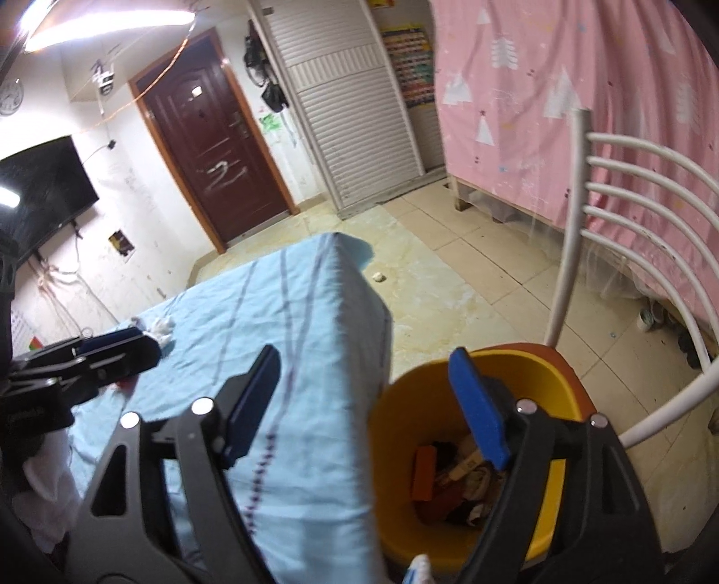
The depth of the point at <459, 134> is 126.5 cm.
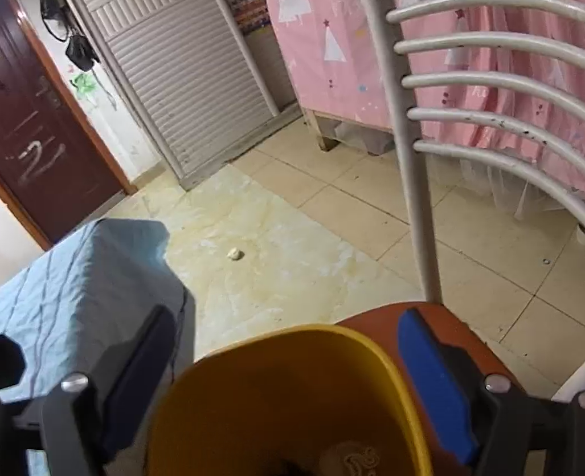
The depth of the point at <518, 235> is 97.4 cm.
